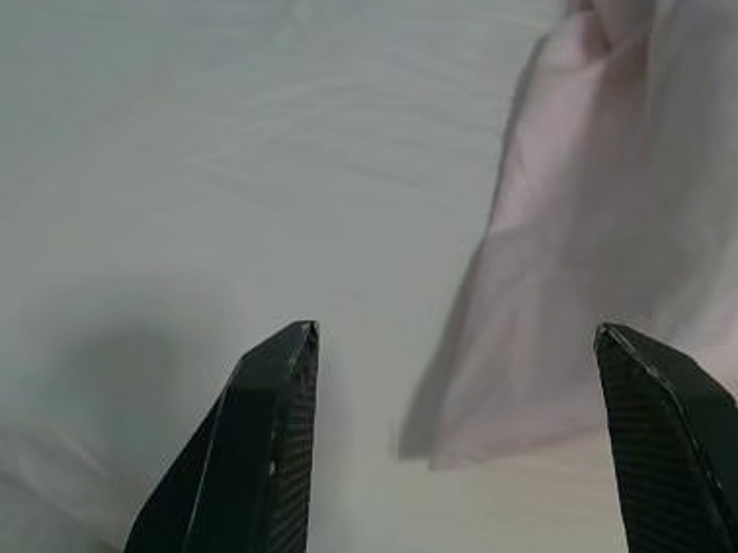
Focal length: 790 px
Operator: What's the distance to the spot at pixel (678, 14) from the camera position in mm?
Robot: roughly 264 mm
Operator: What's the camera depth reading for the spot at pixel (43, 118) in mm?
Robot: roughly 379 mm
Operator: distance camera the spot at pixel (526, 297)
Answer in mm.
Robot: roughly 305 mm
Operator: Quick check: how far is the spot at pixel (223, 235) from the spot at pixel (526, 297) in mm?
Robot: roughly 129 mm
